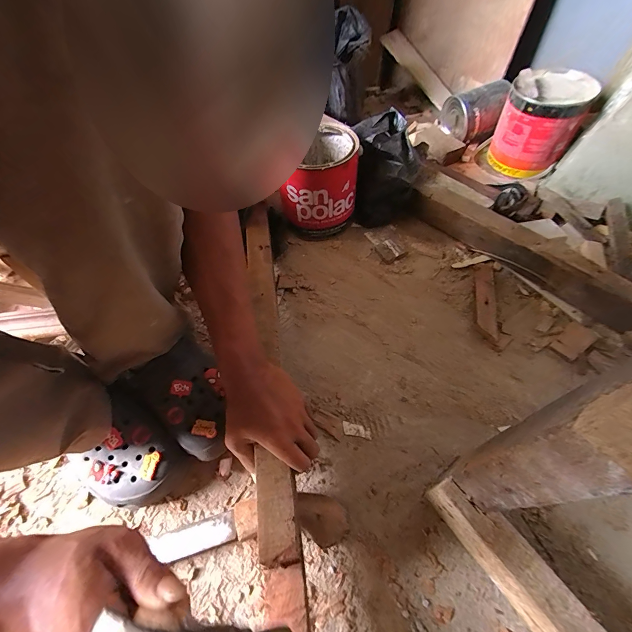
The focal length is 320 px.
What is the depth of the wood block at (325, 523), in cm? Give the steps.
Endpoints: (322, 494), (322, 548)
Real span ≈ 6.5 cm
Span in pixels = 548 − 494 = 54 px
Depth = focal length × real span ÷ span in pixels = 320 × 6.5 ÷ 54 = 38.5 cm
